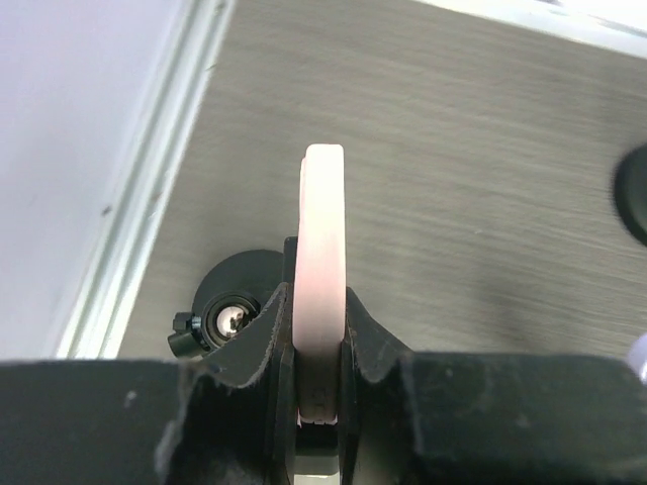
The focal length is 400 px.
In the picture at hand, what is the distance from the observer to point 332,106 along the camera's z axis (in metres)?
0.381

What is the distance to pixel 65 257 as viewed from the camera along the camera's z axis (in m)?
0.342

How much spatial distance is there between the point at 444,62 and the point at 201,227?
28.8cm

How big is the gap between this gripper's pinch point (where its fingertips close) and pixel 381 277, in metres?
0.211

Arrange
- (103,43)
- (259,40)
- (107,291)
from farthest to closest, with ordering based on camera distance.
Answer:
(259,40) → (107,291) → (103,43)

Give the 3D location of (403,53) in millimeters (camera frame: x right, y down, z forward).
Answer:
(80, -192, 396)

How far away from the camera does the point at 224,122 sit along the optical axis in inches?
14.63

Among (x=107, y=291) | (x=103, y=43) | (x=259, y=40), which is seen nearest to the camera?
(x=103, y=43)

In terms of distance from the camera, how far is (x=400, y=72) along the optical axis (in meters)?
0.392

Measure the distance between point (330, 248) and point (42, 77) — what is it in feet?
0.909

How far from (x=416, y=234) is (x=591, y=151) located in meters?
0.200

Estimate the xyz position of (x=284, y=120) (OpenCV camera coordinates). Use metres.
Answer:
(-0.038, -0.117, 0.375)

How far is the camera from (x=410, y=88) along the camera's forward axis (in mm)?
389

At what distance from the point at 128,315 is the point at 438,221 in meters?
0.284

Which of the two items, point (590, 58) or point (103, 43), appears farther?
point (590, 58)

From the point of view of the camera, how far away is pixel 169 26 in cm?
41.1

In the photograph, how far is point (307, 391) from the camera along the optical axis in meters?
0.104

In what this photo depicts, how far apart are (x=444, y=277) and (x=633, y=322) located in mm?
179

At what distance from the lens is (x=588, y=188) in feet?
1.244

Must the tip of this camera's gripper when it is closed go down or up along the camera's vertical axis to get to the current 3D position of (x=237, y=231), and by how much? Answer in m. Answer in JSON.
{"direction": "up", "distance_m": 0.030}

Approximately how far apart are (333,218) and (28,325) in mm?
326

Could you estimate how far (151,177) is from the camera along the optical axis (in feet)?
1.271

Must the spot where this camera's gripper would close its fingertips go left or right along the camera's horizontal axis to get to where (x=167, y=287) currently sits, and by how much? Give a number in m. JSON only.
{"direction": "left", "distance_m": 0.132}

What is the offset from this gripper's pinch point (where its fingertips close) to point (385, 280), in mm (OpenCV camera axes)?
(58, 13, 203)

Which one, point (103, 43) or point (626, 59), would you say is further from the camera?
point (626, 59)

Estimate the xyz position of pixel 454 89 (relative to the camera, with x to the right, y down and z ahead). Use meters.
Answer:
(0.129, -0.154, 0.391)
